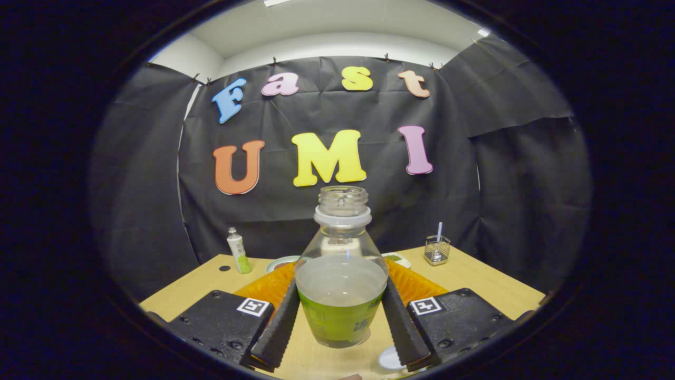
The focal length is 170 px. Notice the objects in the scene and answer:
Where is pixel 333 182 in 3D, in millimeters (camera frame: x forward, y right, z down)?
(766, -40, -58)

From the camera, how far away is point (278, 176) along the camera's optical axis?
75.0 cm

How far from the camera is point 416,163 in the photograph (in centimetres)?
77.8

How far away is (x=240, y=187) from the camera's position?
0.734 metres

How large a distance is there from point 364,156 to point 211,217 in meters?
0.888

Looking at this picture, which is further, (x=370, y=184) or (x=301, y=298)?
(x=370, y=184)

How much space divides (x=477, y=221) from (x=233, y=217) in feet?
4.584

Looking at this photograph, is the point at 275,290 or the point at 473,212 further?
the point at 473,212

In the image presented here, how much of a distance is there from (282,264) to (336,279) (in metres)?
0.638

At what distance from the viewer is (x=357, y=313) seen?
0.086 m

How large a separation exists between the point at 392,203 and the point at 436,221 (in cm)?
28.5

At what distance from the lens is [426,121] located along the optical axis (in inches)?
30.55

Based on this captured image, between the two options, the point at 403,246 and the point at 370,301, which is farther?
the point at 403,246

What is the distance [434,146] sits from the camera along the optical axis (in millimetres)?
787

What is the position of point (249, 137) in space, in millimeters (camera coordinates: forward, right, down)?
(742, -482, -335)

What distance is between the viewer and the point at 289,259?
2.138 ft

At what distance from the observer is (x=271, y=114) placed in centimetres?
74.6

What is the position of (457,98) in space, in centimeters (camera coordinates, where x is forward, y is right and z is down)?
(73.7, 76.5, -71.8)

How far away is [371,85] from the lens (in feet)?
2.520

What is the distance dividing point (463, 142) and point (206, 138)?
5.037 feet

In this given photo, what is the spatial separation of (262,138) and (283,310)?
0.869m
